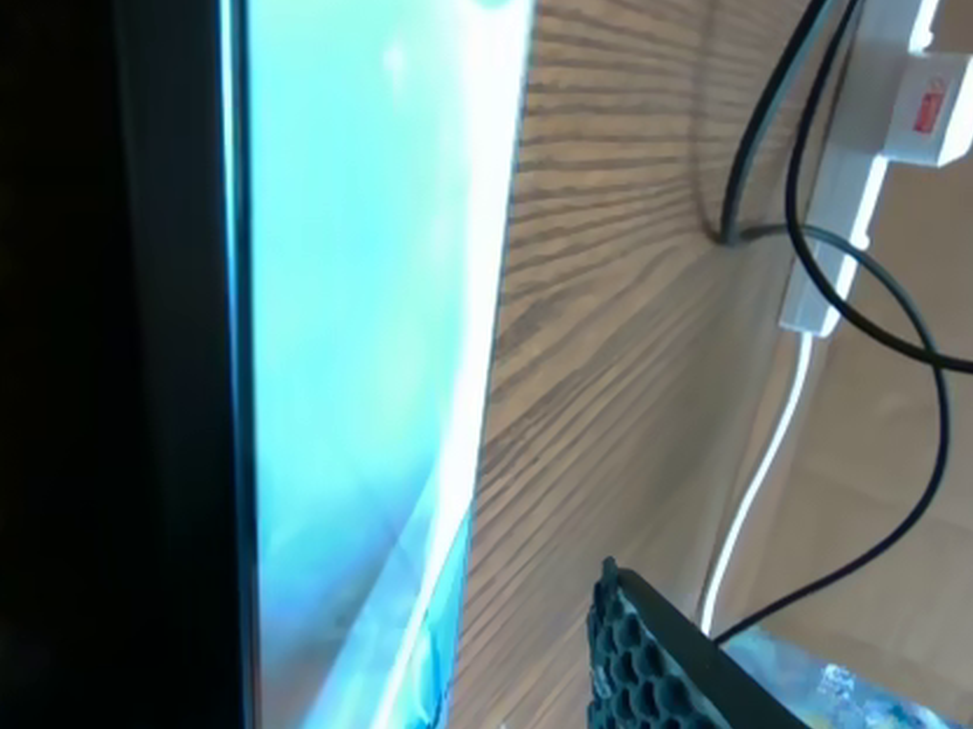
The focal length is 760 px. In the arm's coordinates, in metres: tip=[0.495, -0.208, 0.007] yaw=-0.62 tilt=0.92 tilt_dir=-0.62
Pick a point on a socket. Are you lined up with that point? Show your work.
Socket: pixel (899, 82)
Where the gripper would land if it went straight down: (286, 551)
Offset right in the image ≈ 0.387 m
Offset up in the image ≈ 0.027 m
Image right, in the arm's axes = (cos(yaw), sin(yaw)) = (cos(-0.62), sin(-0.62)) = (0.814, -0.581)
Image up, in the arm's axes = (-sin(yaw), cos(yaw)) = (0.581, 0.814)
Move = offset right × image right + offset up × image up = 0.387 × (0.814, -0.581) + 0.027 × (0.581, 0.814) = (0.331, -0.203) m
Goal = tip + move = (0.495, -0.208) + (0.331, -0.203) = (0.826, -0.411) m
Length of the move = √(0.331² + (-0.203)²) = 0.388 m
Lined up (within 0.02 m)? 0.388 ≥ 0.02, so no
